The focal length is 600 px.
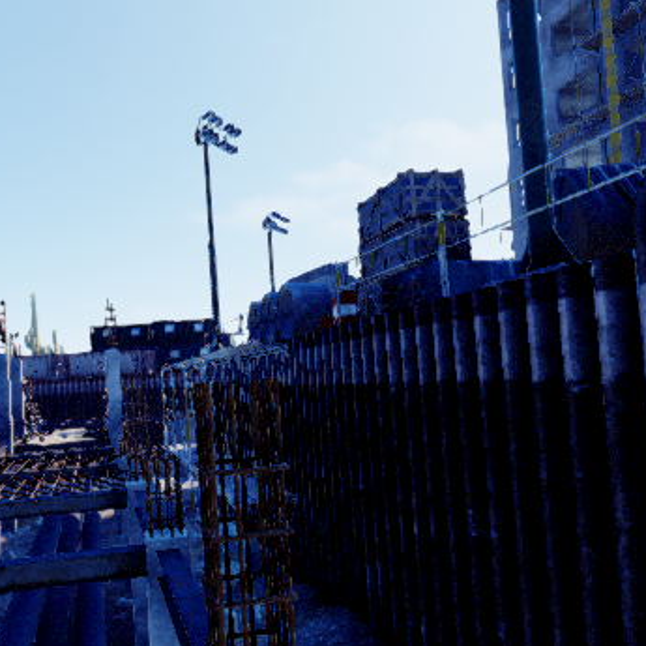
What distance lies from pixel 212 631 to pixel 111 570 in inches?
198

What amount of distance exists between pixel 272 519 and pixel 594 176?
37.9 feet

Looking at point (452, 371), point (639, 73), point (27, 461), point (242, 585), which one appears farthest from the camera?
point (639, 73)

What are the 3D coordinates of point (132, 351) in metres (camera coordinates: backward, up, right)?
(-52.92, -2.72, -17.81)

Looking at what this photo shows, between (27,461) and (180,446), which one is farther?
(180,446)

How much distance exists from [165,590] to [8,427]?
21.2 m

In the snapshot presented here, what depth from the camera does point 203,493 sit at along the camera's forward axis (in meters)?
3.96

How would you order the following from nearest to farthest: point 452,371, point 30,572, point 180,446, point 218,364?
point 30,572 < point 452,371 < point 218,364 < point 180,446

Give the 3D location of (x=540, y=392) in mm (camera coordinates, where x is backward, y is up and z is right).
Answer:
(-7477, -844, 2422)

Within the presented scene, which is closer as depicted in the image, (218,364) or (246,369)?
(246,369)

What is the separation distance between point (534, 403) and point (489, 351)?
107 cm

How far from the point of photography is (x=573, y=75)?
3994 cm

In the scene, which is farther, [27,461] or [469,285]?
[27,461]

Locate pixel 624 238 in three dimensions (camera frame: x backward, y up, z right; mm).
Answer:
(-12210, 1459, 5305)

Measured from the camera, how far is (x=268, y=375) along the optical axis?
57.9 ft

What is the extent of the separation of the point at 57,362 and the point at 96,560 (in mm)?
47196

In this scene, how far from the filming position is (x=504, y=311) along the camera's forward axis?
8025mm

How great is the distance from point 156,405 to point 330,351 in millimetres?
40878

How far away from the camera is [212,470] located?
355cm

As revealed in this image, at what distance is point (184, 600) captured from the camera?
611cm

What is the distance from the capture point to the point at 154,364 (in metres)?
53.6

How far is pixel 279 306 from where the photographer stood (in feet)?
60.2

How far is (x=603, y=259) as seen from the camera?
6.67 m
